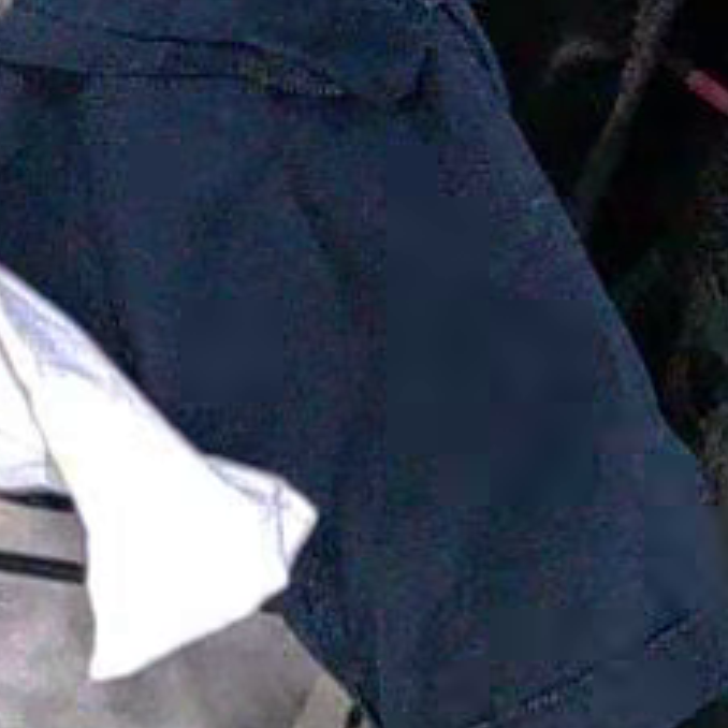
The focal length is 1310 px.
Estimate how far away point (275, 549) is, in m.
0.379
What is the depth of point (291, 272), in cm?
36.8
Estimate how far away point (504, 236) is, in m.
0.335
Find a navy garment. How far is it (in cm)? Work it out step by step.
Location: (233, 140)
Edges: (156, 404), (560, 202)
Size in the image = sqrt((560 - 156)^2 + (404 - 202)^2) = 452 px
Actual size: about 12.8 cm
Distance = focal length * actual size / size in the image = 1310 * 12.8 / 452 = 37.1 cm
